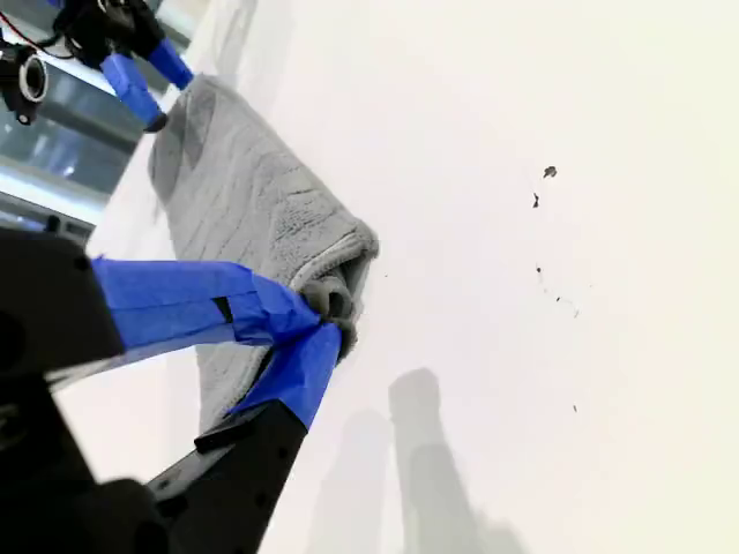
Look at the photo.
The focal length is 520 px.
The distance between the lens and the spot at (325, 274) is 19.0 centimetres.
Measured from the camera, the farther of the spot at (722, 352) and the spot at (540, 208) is the spot at (540, 208).
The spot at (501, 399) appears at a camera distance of 12.9 centimetres.
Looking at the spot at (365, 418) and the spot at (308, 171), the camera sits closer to the spot at (365, 418).
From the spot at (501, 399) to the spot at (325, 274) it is 8.5 centimetres.
